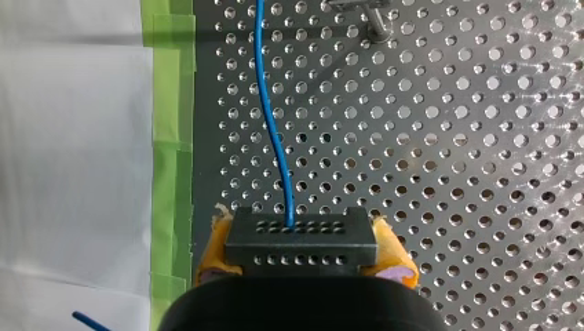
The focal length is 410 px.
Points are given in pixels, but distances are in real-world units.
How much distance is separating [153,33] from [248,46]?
8.9 centimetres

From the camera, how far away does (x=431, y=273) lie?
0.325m

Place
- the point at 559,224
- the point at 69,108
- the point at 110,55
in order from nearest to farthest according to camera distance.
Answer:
1. the point at 559,224
2. the point at 110,55
3. the point at 69,108

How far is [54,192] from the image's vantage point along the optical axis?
1.431 ft

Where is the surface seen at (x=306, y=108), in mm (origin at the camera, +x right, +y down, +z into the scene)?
(10, -55, 333)

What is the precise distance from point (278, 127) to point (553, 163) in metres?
0.202

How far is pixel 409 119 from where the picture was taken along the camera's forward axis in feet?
1.025

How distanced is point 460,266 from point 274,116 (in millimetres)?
187

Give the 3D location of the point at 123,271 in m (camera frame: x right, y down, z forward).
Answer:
(-0.169, 0.093, 0.413)

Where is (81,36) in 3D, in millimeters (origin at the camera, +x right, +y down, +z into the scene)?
(-196, -130, 385)

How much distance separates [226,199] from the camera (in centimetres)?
36.5

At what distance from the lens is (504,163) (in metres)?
0.299

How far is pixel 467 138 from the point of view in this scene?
0.997 ft

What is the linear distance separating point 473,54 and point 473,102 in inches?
1.32

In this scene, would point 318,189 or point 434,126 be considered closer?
point 434,126

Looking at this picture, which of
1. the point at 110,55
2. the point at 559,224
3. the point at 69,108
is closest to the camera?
the point at 559,224

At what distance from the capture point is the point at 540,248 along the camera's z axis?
11.97 inches

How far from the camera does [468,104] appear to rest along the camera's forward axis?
0.984 feet

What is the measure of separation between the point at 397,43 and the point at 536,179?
14.0cm

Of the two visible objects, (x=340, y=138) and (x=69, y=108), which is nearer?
(x=340, y=138)

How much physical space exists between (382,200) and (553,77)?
14.4cm

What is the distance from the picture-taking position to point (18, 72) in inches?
16.43

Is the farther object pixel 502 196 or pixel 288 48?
pixel 288 48
